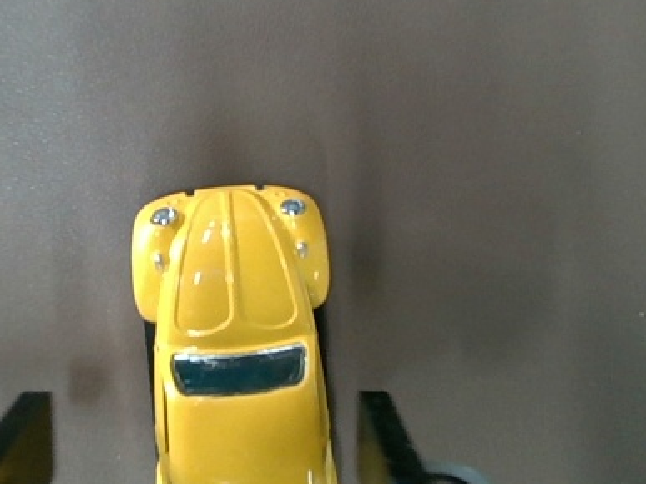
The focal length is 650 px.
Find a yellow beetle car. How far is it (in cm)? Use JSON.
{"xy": [231, 261], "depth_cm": 14.6}
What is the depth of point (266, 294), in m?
0.146
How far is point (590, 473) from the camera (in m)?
0.181
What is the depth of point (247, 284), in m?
0.146
